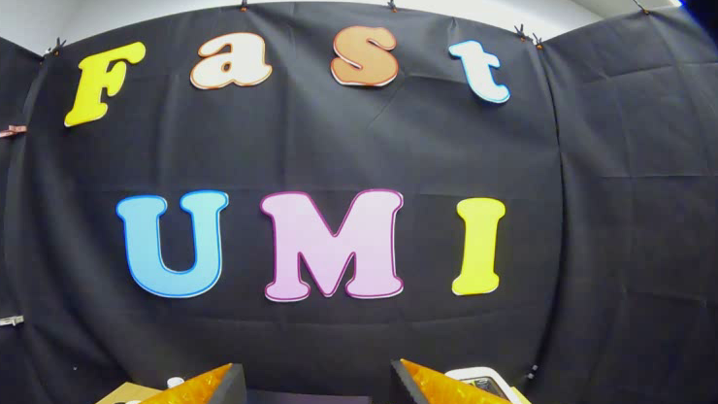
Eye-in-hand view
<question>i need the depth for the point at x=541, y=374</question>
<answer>The depth of the point at x=541, y=374 is 898 mm.</answer>
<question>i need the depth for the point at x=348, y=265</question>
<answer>The depth of the point at x=348, y=265 is 827 mm.</answer>
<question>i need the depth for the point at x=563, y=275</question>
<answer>The depth of the point at x=563, y=275 is 928 mm.</answer>
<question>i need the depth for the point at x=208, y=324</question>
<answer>The depth of the point at x=208, y=324 is 745 mm.</answer>
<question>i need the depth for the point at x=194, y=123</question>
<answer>The depth of the point at x=194, y=123 is 791 mm.</answer>
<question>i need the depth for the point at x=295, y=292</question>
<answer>The depth of the point at x=295, y=292 is 795 mm.</answer>
